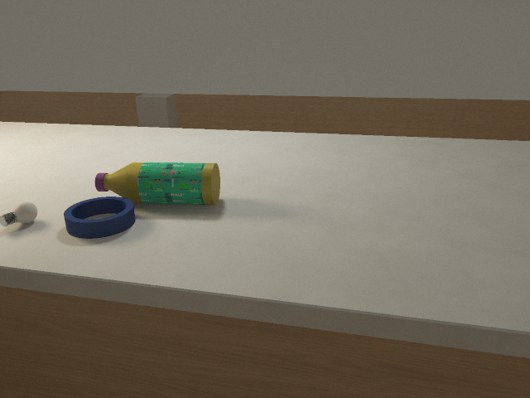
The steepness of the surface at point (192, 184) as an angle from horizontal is 72°.
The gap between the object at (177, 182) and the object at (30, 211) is 90 mm.
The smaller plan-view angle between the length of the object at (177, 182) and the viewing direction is 83°.
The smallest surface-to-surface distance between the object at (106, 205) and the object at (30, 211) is 51 mm.
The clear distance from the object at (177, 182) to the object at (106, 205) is 11 mm.
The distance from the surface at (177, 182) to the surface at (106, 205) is 115 mm.
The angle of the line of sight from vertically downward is 68°.
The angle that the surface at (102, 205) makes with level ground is 90°.
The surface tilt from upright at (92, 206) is 0°.
